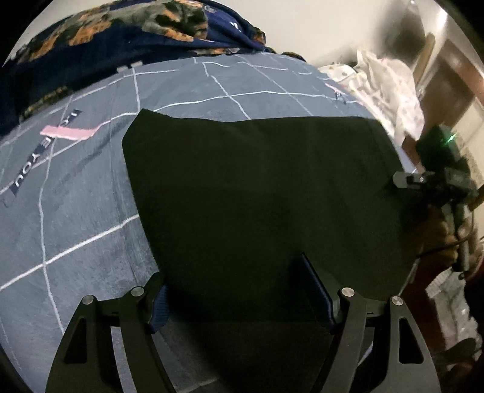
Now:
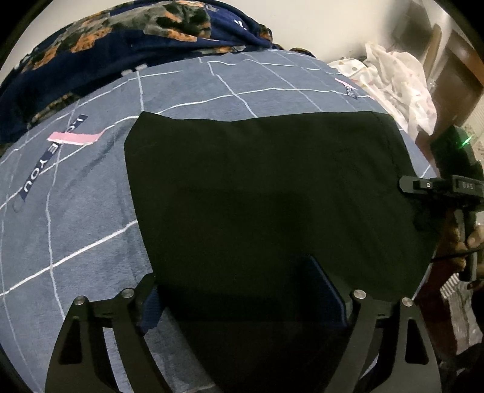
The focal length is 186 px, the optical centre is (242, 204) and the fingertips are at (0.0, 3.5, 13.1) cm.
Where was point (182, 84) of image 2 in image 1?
[178, 84]
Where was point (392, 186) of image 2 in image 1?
[381, 186]
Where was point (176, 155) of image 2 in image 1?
[174, 151]
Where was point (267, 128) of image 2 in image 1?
[263, 129]
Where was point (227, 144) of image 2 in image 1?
[225, 144]
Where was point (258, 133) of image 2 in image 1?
[254, 133]
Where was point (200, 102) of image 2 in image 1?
[195, 102]
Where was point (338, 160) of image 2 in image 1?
[331, 160]
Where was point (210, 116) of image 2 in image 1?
[206, 116]
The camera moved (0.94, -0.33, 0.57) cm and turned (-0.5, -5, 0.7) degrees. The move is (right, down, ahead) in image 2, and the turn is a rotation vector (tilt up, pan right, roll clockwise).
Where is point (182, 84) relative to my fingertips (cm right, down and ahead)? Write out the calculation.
Match in image 1: (178, 84)
Lens distortion: too large to triangulate
Depth by eye ≈ 21.9 cm
Right of the camera ≈ -8.6 cm
Down from the camera ≈ -17.4 cm
Offset = (right, down, depth) - fingertips = (-8.6, -17.4, 21.9) - (0.0, 3.5, 13.1) = (-8.6, -20.9, 8.8) cm
Is that point where the fingertips would close? no
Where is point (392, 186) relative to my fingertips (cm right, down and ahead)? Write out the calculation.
Match in image 1: (381, 186)
Lens distortion: too large to triangulate
Depth by eye ≈ 16.5 cm
Right of the camera ≈ 17.5 cm
Down from the camera ≈ -2.1 cm
Offset = (right, down, depth) - fingertips = (17.5, -2.1, 16.5) - (0.0, 3.5, 13.1) = (17.5, -5.6, 3.4) cm
Is that point where the fingertips would close? no
